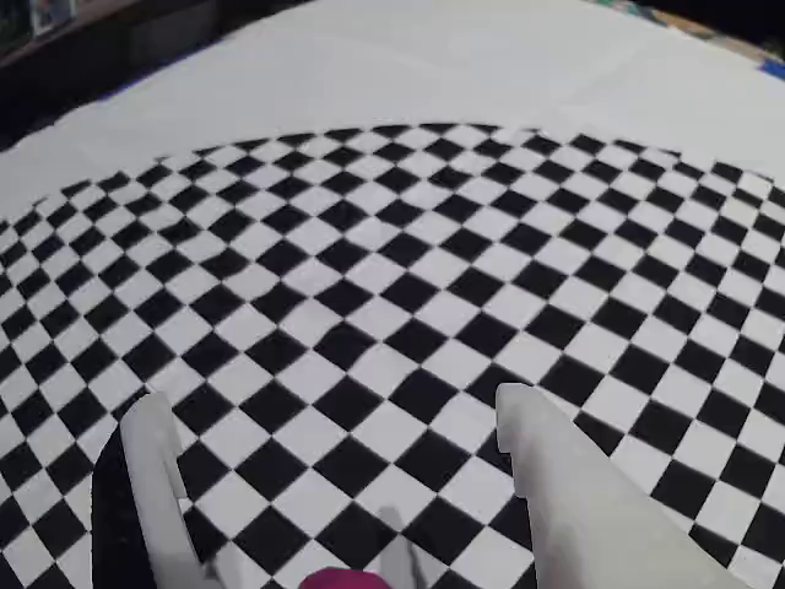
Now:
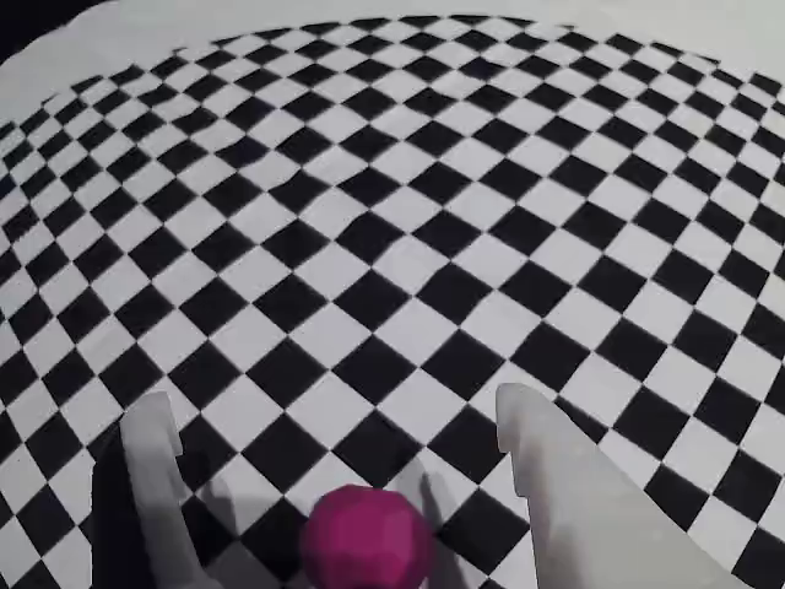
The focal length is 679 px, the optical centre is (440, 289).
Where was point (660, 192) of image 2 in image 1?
[620, 289]
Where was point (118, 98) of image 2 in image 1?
[106, 206]
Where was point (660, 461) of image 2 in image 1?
hidden
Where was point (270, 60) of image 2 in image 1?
[249, 172]
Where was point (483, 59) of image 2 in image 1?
[452, 167]
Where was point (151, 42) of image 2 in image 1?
[136, 149]
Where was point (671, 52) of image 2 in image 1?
[632, 147]
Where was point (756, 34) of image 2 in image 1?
[718, 121]
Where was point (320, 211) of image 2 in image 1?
[300, 321]
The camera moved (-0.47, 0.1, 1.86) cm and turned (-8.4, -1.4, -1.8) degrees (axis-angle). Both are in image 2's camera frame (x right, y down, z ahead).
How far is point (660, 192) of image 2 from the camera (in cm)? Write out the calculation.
Same point in image 1: (620, 289)
Lens distortion: too large to triangulate
Estimated depth ≈ 26.6 cm
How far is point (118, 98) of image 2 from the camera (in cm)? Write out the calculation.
Same point in image 1: (106, 206)
Lens distortion: too large to triangulate
Estimated depth ≈ 31.8 cm
